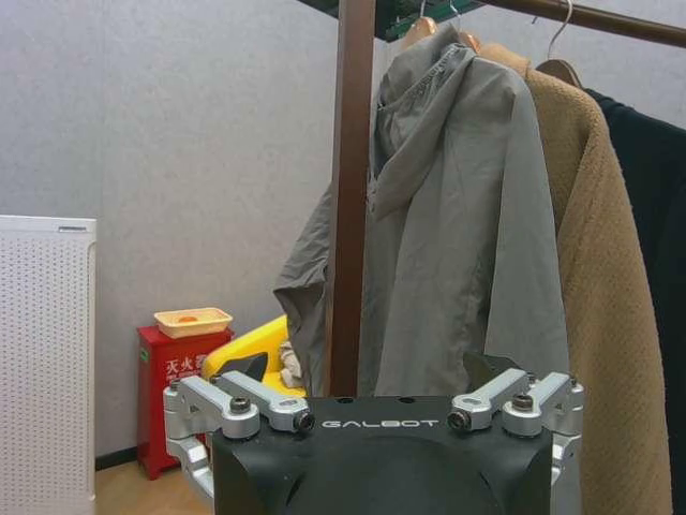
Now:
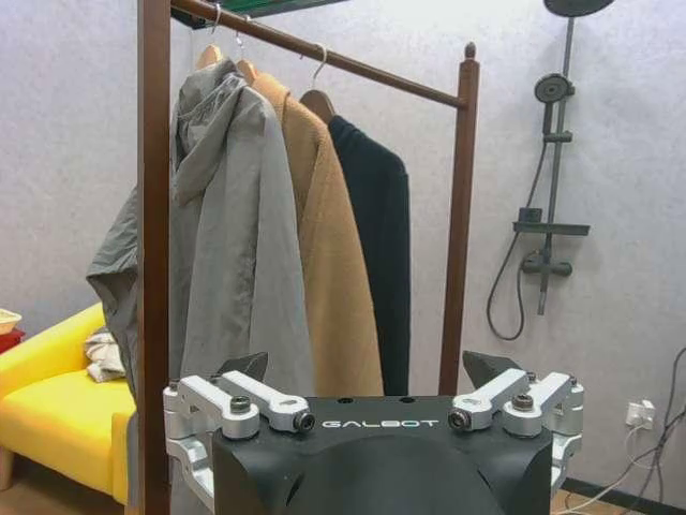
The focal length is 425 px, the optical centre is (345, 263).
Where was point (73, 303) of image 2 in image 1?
[275, 308]
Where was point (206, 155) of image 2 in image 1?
[417, 154]
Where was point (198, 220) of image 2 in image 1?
[401, 238]
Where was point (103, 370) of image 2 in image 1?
[293, 377]
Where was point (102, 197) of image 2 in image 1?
[301, 211]
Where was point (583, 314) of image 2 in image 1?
out of view
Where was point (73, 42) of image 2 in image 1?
[284, 70]
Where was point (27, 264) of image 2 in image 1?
[239, 271]
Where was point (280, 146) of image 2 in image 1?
[532, 131]
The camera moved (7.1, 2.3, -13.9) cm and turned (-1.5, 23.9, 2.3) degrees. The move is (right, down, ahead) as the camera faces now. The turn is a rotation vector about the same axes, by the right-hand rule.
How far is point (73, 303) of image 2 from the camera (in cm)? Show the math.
Match in image 1: (275, 308)
Lens distortion: small
Corrected for the turn = (275, 308) rotated by (1.5, -23.9, -2.3) degrees = (69, 311)
Disparity in y = 311 − 303 = 8 px, too small to triangulate
Depth ≈ 200.4 cm
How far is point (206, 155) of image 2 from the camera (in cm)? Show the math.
Match in image 1: (417, 154)
Lens distortion: small
Corrected for the turn = (417, 154) rotated by (1.5, -23.9, -2.3) degrees = (232, 140)
Disparity in x = 232 − 206 = 26 px
Pixels from centre = 232 − 345 = -113 px
Depth = (focal length × move right − pixels from centre × move ahead) / disparity = (425 × 7.1 − (-113) × (-13.9)) / 26 = (3017.5 − 1570.7) / 26 = 1446.8 / 26 = 55.6 cm
